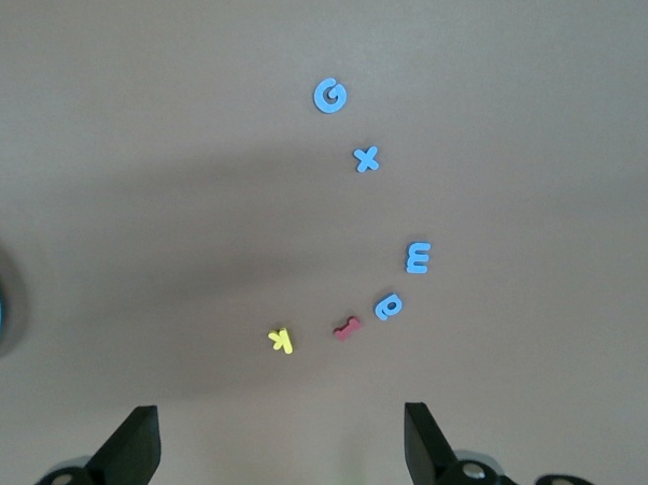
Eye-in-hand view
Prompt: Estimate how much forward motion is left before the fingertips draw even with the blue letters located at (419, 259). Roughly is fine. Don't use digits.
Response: Three hundred eighteen millimetres.

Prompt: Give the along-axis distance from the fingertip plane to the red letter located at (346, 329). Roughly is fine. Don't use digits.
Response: Three hundred thirty-seven millimetres.

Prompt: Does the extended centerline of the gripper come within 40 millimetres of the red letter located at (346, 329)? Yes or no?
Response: No.

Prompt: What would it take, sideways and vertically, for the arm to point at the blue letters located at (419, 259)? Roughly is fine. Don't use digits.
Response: One hundred forty millimetres right and twenty-three millimetres up.

